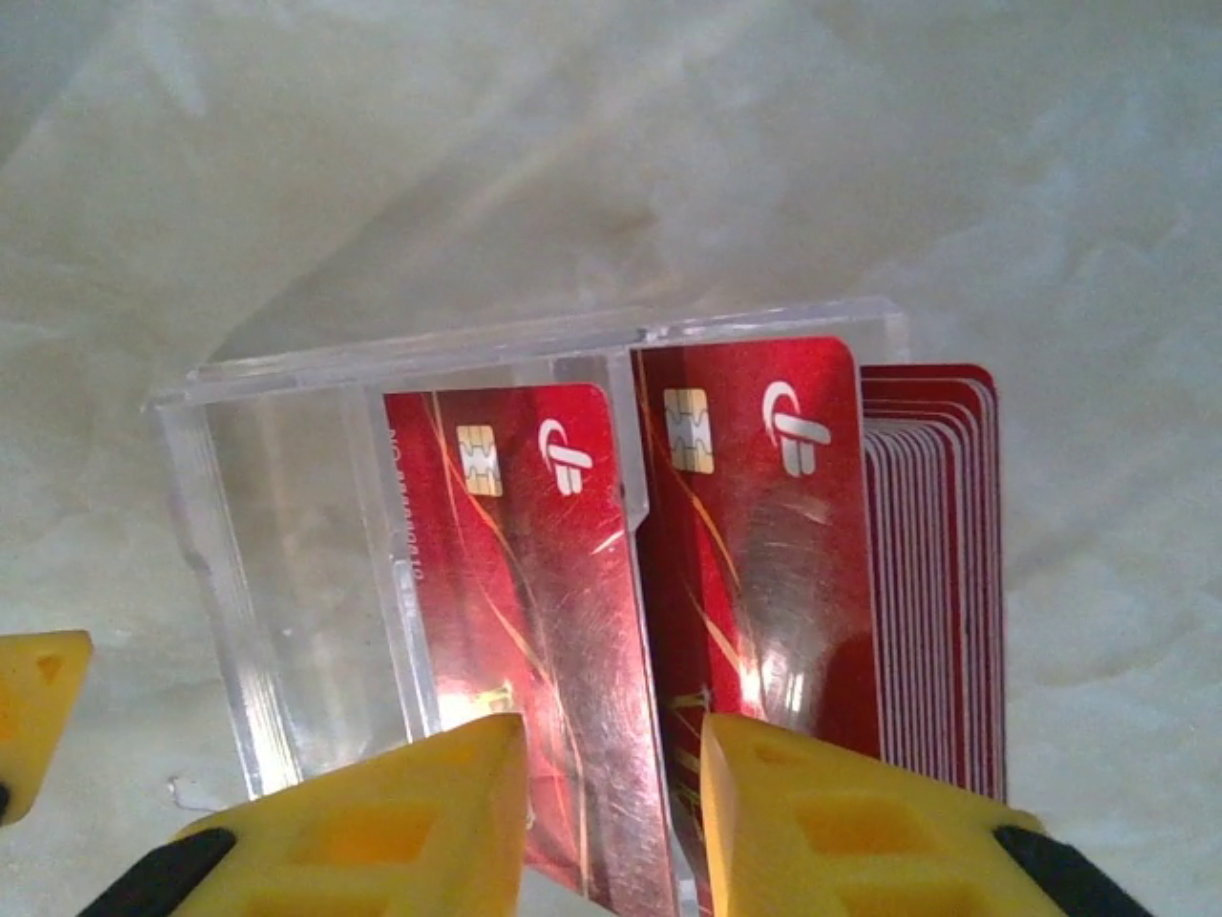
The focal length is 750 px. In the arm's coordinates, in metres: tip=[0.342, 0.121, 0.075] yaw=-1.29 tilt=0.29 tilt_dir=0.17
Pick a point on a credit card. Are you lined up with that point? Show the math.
Credit card: at (535, 612)
Where the gripper would land: (613, 706)
Offset right in the picture ≈ -0.011 m
Offset up in the picture ≈ 0.010 m
Picture right, in the arm's axes = (cos(yaw), sin(yaw)) = (cos(-1.29), sin(-1.29)) = (0.277, -0.961)
Picture up, in the arm's axes = (-sin(yaw), cos(yaw)) = (0.961, 0.277)
Move = offset right × picture right + offset up × picture up = -0.011 × (0.277, -0.961) + 0.010 × (0.961, 0.277) = (0.007, 0.013) m
Goal = tip + move = (0.342, 0.121) + (0.007, 0.013) = (0.349, 0.134) m
Length of the move = √(0.007² + 0.013²) = 0.015 m
Lined up (within 0.02 m)? 0.015 < 0.02, so yes
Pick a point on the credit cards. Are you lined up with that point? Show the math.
Credit cards: at (757, 554)
Where the gripper would land: (613, 706)
Offset right in the picture ≈ 0.019 m
Offset up in the picture ≈ 0.023 m
Picture right, in the arm's axes = (cos(yaw), sin(yaw)) = (cos(-1.29), sin(-1.29)) = (0.277, -0.961)
Picture up, in the arm's axes = (-sin(yaw), cos(yaw)) = (0.961, 0.277)
Move = offset right × picture right + offset up × picture up = 0.019 × (0.277, -0.961) + 0.023 × (0.961, 0.277) = (0.027, -0.012) m
Goal = tip + move = (0.342, 0.121) + (0.027, -0.012) = (0.369, 0.109) m
Length of the move = √(0.027² + (-0.012)²) = 0.030 m
Lined up (within 0.02 m)? 0.030 ≥ 0.02, so no
